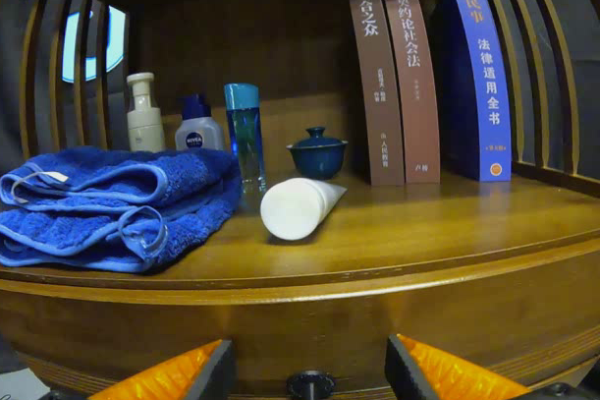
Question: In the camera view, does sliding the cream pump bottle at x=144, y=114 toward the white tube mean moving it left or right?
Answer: Right.

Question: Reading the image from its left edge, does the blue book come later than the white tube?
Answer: Yes.

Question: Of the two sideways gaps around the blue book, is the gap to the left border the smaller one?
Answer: No.

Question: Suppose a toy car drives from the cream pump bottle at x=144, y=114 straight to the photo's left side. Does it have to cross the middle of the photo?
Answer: No.

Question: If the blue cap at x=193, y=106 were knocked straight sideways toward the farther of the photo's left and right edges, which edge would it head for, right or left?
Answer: Right.

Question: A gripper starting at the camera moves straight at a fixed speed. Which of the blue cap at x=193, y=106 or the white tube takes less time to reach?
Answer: The white tube.

